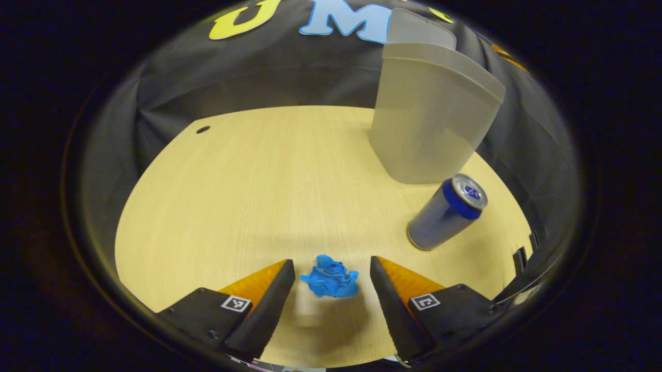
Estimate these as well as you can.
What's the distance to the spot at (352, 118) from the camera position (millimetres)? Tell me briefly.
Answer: Looks like 510 millimeters.
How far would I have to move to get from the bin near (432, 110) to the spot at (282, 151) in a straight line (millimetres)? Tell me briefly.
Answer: Estimated: 297 millimeters.
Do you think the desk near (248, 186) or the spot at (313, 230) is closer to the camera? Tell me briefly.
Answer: The spot at (313, 230), by the look of it.
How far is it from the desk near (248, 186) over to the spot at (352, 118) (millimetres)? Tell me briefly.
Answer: About 430 millimeters apart.
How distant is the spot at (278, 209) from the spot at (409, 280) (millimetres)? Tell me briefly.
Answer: Roughly 199 millimeters in a straight line.
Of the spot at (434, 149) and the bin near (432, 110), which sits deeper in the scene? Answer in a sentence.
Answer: I'd go with the spot at (434, 149).
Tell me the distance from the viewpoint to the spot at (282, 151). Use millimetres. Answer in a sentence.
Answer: The spot at (282, 151) sits about 337 millimeters away.
